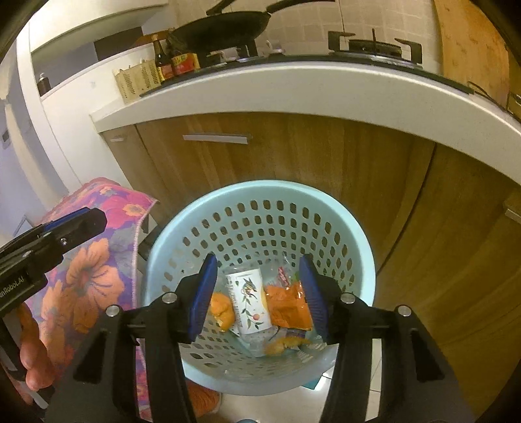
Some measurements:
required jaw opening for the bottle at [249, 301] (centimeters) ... 5.8
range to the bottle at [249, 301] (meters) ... 0.312
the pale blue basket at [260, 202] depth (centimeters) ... 30.5
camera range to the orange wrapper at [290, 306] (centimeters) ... 28.4
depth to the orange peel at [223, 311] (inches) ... 12.4
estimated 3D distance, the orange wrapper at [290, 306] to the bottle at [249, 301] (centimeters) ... 7.0
